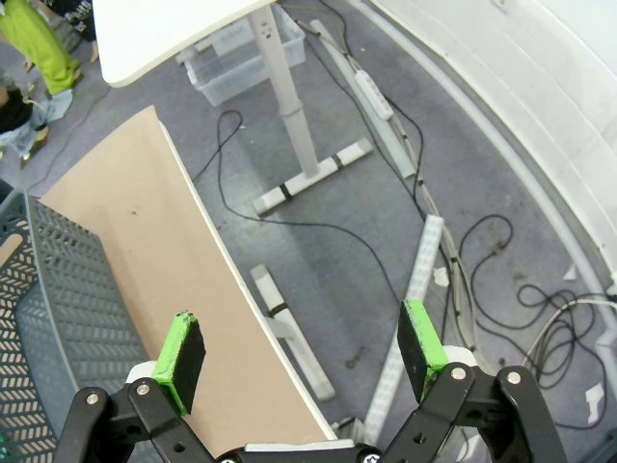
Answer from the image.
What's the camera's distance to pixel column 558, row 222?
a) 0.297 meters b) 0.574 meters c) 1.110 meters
c
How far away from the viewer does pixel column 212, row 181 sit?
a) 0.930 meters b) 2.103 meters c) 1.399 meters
c
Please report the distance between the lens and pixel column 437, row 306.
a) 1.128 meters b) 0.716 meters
a
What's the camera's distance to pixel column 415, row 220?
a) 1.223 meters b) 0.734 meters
a
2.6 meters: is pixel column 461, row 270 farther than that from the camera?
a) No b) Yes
a
